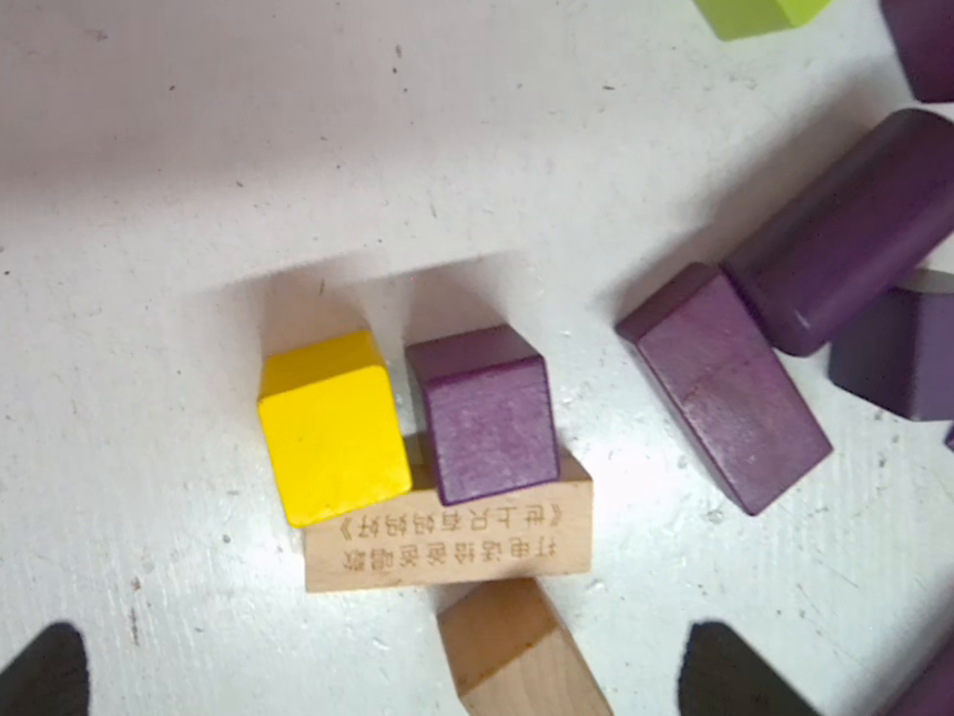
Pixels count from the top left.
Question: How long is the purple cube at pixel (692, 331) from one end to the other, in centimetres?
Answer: 6.1 centimetres

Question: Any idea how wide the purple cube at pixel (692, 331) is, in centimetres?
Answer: 2.8 centimetres

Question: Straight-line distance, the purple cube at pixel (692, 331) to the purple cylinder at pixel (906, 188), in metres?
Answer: 0.057 metres

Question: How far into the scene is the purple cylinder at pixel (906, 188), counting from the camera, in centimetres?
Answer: 17.5 centimetres

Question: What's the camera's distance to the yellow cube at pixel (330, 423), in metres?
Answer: 0.163 metres

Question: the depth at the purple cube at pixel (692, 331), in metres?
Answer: 0.186 metres

